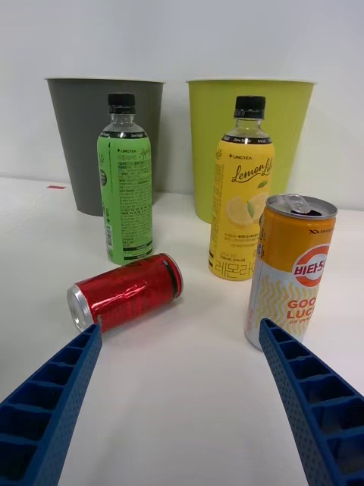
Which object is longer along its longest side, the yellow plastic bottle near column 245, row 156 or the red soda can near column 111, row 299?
The yellow plastic bottle.
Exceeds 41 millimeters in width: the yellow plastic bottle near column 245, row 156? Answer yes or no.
Yes.
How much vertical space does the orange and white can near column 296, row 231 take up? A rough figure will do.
Roughly 134 millimeters.
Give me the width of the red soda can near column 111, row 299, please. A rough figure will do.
Roughly 50 millimeters.
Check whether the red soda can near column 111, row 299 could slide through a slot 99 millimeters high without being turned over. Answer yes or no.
Yes.
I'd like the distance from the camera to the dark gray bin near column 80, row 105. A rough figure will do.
Roughly 441 millimeters.
